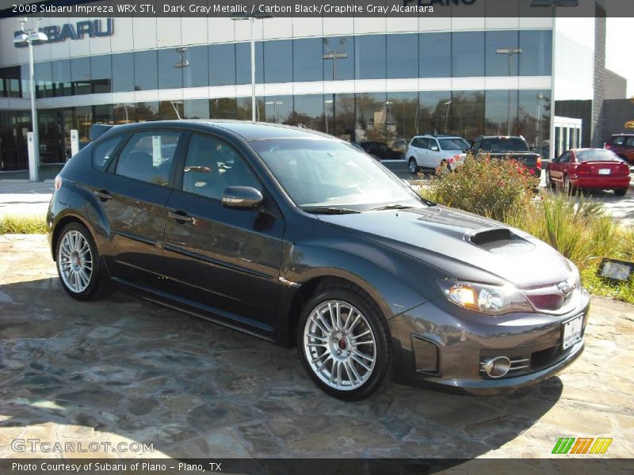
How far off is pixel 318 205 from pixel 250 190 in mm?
484

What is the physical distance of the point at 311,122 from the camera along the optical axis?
1250 inches

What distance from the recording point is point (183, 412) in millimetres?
3768

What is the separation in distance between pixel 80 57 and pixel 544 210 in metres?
34.2

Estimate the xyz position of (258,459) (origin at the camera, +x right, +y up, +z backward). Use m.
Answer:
(-0.31, -1.17, -3.27)

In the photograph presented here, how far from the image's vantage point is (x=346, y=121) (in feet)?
103

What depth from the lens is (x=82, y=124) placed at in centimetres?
3694

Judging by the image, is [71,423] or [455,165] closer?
[71,423]

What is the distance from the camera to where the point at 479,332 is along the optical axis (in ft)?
11.3

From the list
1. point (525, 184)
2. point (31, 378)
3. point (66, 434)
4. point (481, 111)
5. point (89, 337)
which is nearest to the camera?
point (66, 434)

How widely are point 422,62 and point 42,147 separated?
23823mm

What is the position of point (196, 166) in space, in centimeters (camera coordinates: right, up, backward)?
(-94, 55, -482)

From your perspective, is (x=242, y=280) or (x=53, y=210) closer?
(x=242, y=280)

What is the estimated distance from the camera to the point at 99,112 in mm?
36125

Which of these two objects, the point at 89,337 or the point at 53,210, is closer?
the point at 89,337

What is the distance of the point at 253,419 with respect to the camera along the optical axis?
371 cm

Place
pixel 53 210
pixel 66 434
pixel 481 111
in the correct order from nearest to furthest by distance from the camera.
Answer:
1. pixel 66 434
2. pixel 53 210
3. pixel 481 111

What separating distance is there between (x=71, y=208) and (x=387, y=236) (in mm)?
3246

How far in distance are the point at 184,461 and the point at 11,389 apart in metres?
1.52

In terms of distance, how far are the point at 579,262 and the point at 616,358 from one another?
9.62ft

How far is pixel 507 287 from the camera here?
3.59m

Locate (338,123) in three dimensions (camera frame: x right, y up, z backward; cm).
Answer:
(110, 574, -3139)

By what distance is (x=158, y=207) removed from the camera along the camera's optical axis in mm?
4898
